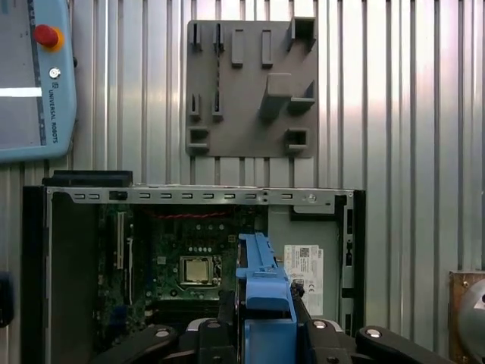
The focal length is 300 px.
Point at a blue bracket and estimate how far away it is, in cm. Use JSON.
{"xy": [270, 337], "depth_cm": 11.8}
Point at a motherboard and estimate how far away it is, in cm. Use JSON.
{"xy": [169, 255], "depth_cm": 46.7}
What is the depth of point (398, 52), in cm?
48.3
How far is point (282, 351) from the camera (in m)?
0.116
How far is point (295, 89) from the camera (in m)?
0.473
